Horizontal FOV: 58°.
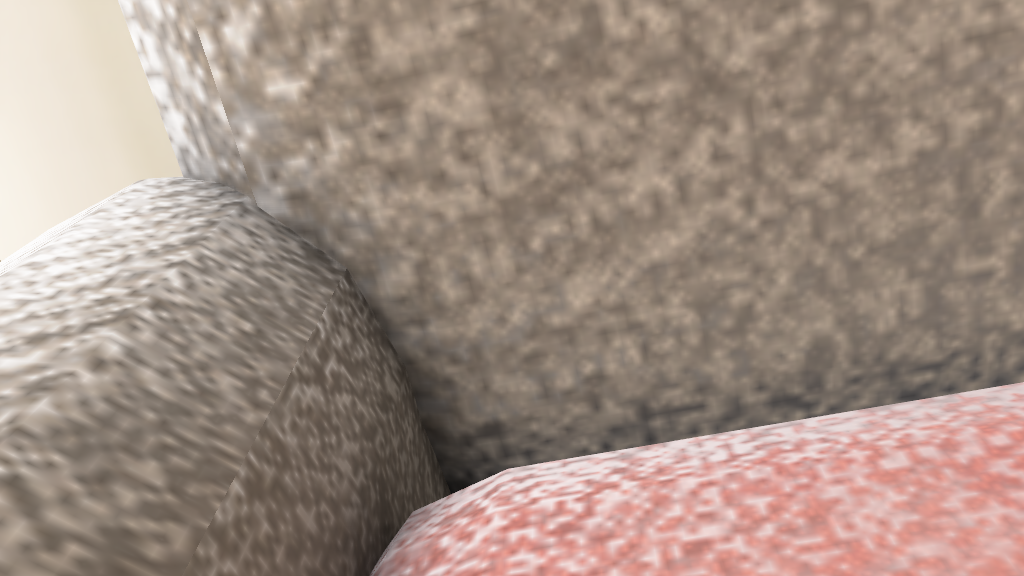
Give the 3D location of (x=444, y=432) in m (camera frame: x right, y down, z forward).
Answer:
(-0.024, 0.052, 0.334)

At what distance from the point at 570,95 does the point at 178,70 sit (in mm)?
136

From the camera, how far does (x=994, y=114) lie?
0.279 m

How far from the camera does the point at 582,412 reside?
1.068ft

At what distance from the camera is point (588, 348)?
12.38 inches

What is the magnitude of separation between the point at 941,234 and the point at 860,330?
0.040 m

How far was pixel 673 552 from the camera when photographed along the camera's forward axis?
0.194m

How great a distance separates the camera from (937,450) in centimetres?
20.6

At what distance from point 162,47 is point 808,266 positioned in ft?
0.751

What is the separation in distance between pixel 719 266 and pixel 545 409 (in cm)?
7.8

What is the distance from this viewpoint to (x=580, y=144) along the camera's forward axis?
0.287 m

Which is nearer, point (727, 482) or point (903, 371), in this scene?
point (727, 482)

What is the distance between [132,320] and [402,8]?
4.66 inches

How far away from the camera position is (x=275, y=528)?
207 millimetres

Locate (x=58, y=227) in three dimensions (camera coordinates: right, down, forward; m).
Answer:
(-0.156, -0.021, 0.318)

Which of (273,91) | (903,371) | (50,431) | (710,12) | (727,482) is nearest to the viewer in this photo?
(50,431)

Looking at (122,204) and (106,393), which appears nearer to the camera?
(106,393)

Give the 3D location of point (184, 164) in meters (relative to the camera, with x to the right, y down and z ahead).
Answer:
(-0.122, -0.046, 0.346)

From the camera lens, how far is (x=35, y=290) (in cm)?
23.8

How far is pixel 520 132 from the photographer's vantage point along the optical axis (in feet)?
0.938

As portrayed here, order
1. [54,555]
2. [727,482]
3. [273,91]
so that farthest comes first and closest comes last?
[273,91] > [727,482] > [54,555]

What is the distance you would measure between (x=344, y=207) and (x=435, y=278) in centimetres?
3.8

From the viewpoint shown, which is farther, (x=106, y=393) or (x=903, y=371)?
(x=903, y=371)
